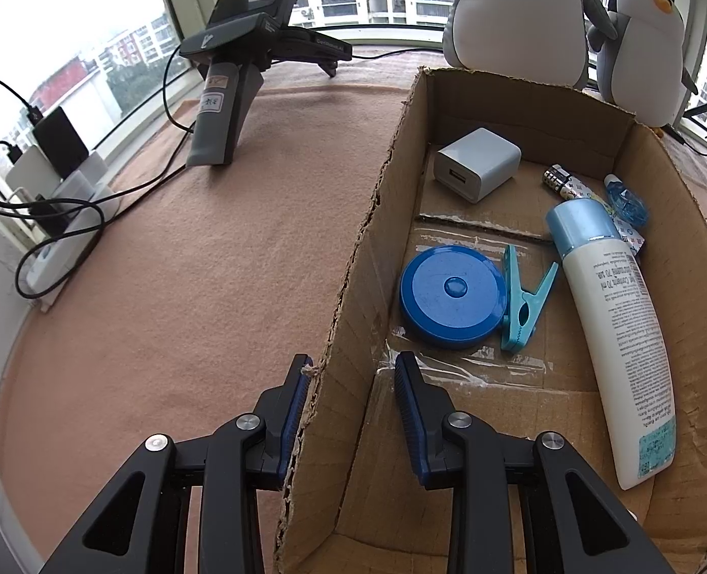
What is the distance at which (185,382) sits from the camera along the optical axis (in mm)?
140

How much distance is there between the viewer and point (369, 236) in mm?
97

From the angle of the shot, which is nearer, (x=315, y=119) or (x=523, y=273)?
(x=523, y=273)

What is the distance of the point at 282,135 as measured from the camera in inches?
9.46

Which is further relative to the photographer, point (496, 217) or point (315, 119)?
point (315, 119)

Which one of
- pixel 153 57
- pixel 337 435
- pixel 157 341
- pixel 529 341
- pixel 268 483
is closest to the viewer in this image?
pixel 268 483

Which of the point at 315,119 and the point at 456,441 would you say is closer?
the point at 456,441

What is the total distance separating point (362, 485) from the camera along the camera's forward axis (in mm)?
105

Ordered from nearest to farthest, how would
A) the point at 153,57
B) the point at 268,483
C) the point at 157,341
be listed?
1. the point at 268,483
2. the point at 157,341
3. the point at 153,57

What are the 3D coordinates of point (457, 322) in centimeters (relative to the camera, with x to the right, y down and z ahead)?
(4.3, 1.5, 12.4)

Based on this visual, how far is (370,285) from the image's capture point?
4.04 inches

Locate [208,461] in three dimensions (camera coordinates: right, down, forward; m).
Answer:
(-0.035, 0.042, 0.061)

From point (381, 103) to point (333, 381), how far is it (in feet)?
0.863

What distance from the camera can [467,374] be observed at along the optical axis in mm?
124

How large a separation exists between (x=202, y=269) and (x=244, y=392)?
0.084 m

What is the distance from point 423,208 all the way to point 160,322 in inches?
6.66

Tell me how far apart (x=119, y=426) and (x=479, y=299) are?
0.666ft

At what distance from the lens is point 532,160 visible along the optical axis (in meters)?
0.187

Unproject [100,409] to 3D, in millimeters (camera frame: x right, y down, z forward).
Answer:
(-156, 76, 134)

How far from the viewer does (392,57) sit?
33.2 centimetres

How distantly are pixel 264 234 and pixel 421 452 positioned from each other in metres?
0.152

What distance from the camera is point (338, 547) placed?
8.8cm

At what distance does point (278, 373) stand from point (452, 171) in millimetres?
142
